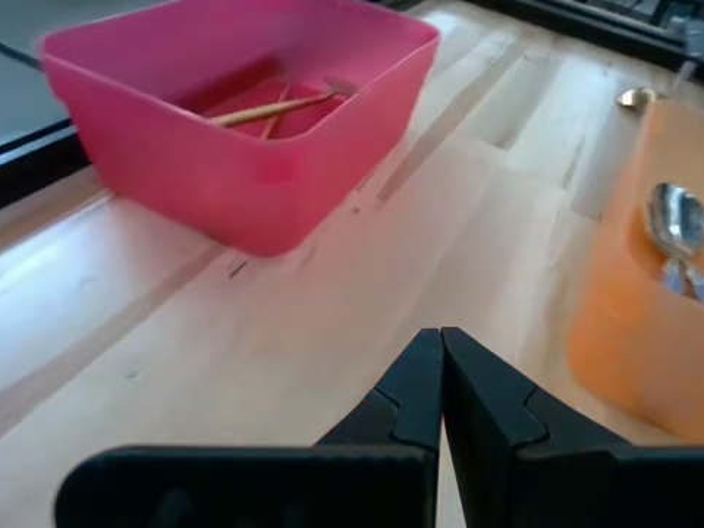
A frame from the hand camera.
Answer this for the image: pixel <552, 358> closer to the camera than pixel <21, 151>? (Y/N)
Y
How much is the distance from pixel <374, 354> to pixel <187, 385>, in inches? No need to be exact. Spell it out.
three inches
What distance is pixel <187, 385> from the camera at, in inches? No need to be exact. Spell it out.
seven inches
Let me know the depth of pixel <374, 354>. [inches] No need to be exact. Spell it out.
eight inches
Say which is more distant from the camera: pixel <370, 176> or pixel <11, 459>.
pixel <370, 176>
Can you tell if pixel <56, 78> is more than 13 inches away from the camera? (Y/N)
N
